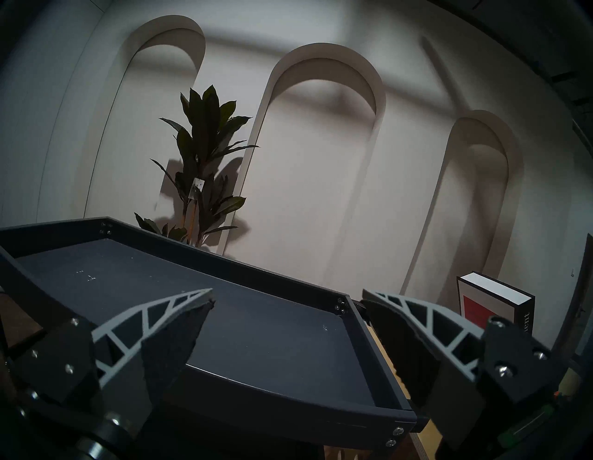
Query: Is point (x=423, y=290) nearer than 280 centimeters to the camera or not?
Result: Yes.
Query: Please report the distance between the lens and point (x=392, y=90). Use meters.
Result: Approximately 1.401 meters.
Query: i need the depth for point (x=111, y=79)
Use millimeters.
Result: Approximately 1461 millimeters.
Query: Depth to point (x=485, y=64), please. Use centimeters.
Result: Approximately 136.7 centimeters.
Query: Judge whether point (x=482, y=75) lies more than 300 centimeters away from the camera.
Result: No.
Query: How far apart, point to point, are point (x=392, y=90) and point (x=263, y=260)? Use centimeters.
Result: Approximately 151.6 centimeters.
